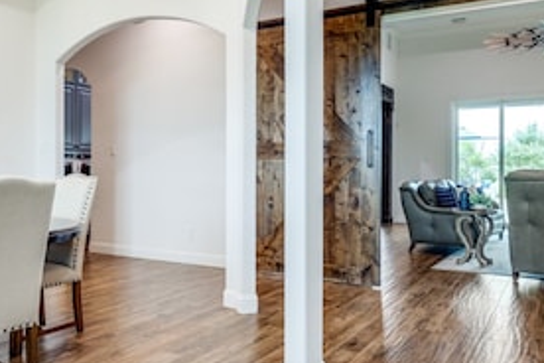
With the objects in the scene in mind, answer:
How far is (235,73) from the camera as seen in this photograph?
3887 millimetres

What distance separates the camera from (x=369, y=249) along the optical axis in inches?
180

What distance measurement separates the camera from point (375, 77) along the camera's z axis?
450 centimetres

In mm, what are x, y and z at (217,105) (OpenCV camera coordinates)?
(-573, -815, 5358)

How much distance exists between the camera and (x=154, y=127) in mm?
5765

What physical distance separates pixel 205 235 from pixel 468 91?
5.98m

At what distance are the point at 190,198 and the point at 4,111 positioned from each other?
1980 millimetres

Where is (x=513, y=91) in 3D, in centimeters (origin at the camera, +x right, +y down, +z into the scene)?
(420, -157, 869)

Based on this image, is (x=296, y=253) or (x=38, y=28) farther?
(x=38, y=28)

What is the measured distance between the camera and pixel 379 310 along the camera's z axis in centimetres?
382

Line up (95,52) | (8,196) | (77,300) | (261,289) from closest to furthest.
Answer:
(8,196) < (77,300) < (261,289) < (95,52)

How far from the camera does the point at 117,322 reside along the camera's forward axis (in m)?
3.52

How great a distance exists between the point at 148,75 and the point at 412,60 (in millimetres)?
5536

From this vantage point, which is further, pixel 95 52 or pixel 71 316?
pixel 95 52

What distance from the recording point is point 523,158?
8782mm

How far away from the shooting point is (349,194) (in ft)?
15.2

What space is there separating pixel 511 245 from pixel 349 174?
1.65 m

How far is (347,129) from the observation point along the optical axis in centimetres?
463

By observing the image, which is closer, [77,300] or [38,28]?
[77,300]

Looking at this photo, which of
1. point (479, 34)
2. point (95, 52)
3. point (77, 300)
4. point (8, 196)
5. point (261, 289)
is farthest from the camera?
point (479, 34)

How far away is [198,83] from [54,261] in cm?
275

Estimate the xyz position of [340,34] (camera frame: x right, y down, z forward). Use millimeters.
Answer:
(641, -1382, 4685)

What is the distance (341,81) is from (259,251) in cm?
187
